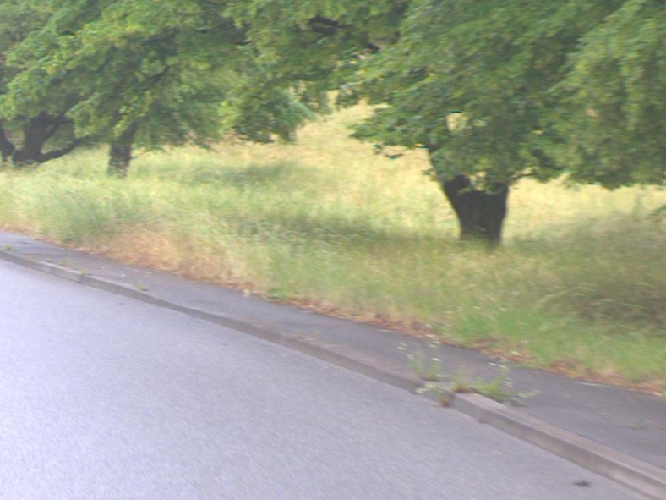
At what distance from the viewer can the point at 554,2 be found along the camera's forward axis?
24.7 metres

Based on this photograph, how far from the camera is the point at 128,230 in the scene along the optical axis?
39962 millimetres

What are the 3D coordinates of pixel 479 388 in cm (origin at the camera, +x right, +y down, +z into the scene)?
(93, 87, 1832)

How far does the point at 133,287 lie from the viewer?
31377 millimetres

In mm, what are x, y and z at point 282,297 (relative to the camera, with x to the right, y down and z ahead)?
(-521, 490, 30056)

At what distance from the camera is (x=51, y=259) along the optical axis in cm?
3639

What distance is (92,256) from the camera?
35128mm

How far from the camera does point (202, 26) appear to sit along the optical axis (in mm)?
42406

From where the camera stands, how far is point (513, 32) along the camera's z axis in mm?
24543

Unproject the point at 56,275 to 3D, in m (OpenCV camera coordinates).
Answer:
(-3.25, 0.30, 33.91)

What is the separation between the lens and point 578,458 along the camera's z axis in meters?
15.5

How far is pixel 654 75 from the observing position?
21423 mm
